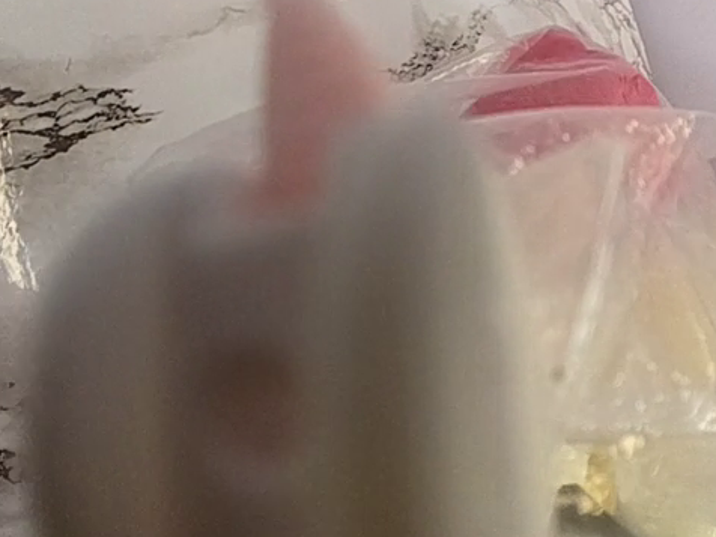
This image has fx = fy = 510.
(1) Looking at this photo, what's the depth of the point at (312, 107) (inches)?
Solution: The point at (312, 107) sits about 6.1 inches away.
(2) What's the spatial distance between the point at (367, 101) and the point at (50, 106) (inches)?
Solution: 4.1 inches or so.
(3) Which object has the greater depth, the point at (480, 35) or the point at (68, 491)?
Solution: The point at (480, 35), it's more distant.
